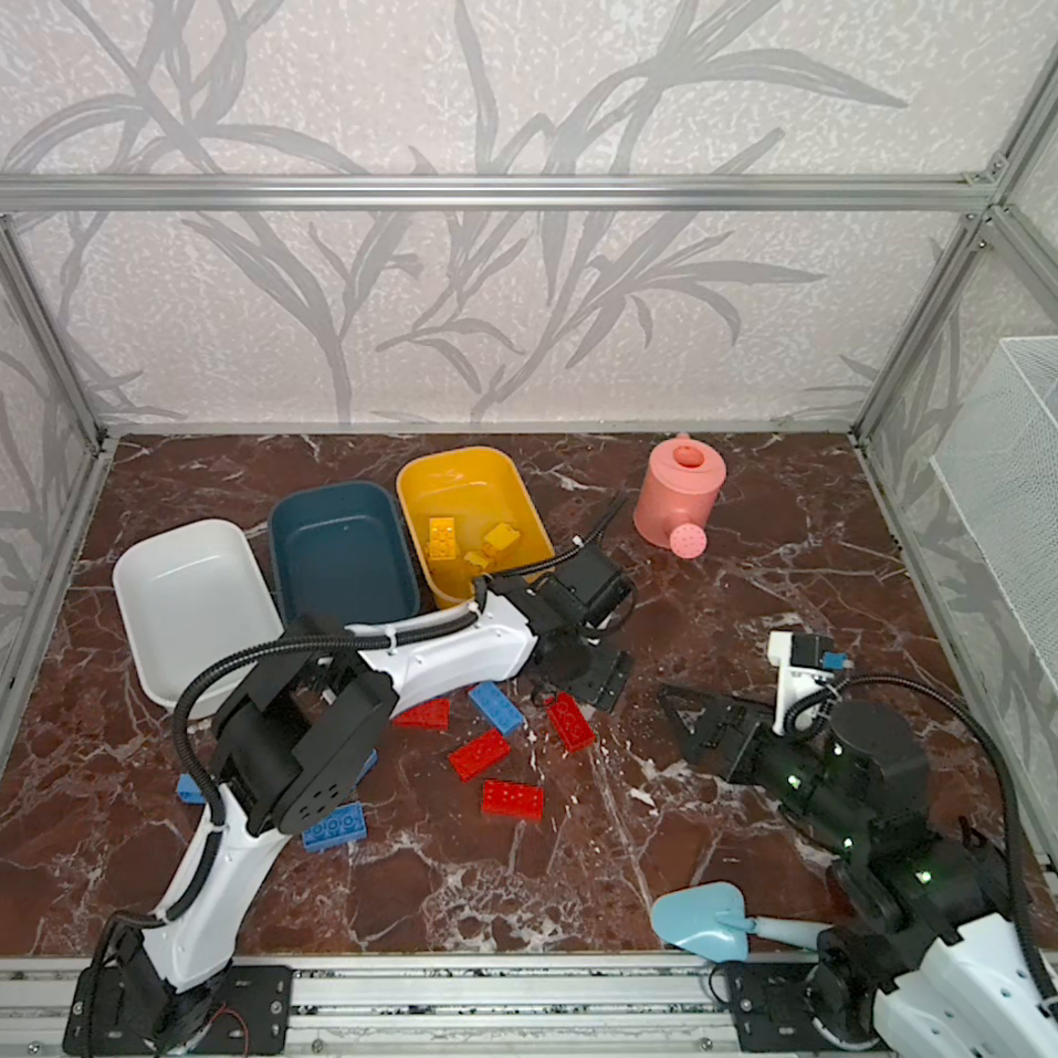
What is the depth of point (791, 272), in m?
1.07
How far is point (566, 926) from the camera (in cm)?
80.1
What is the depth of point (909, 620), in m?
1.03
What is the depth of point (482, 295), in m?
1.10
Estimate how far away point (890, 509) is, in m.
1.19
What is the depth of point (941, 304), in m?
1.07
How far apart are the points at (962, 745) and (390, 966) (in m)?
0.67
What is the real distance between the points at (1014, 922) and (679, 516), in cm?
55.3
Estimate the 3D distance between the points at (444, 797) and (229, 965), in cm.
28.8
